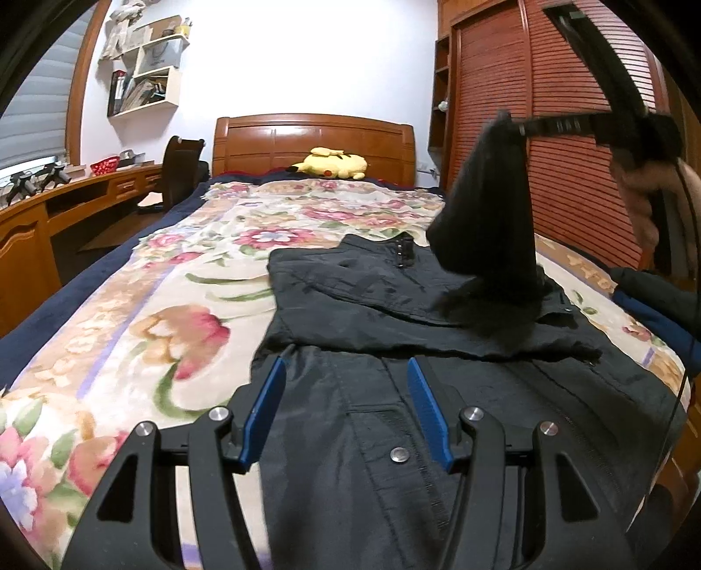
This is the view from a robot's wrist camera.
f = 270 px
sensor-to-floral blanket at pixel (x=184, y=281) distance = 41.8 cm
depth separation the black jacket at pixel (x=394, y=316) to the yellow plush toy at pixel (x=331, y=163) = 117.2 cm
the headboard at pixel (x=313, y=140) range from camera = 163.0 cm
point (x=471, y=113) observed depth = 125.1 cm
